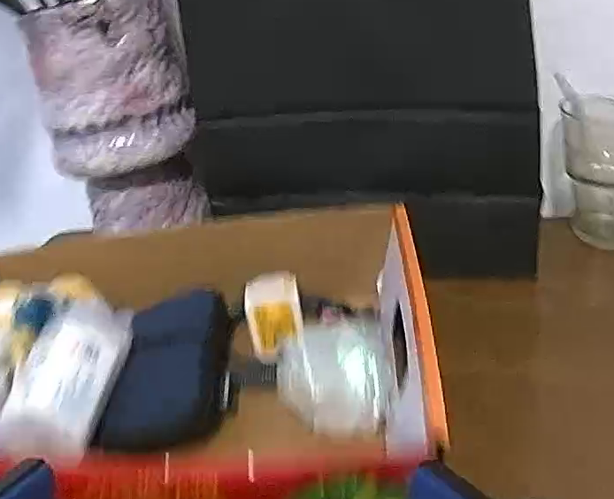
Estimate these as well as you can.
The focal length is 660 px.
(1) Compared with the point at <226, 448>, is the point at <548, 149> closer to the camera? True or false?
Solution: False
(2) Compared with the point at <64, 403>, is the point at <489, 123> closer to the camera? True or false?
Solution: False
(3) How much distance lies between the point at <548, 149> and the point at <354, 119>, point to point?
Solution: 18.7 cm
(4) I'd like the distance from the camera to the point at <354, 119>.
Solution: 46.1 cm
